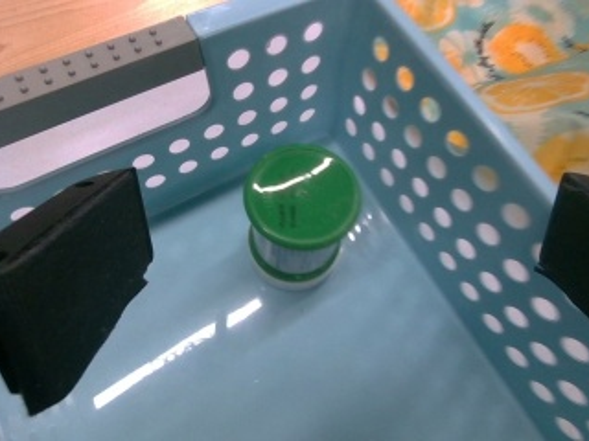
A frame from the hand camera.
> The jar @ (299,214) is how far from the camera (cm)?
Its depth is about 13.2 cm.
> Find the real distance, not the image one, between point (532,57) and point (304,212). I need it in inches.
Best guess: 7.8 in.
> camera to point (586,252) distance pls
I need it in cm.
About 7.1 cm.
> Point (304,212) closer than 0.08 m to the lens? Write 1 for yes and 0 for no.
0
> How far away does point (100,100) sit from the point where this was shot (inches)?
4.9 in from the camera.
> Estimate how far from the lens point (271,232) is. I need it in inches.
Roughly 5.1 in.
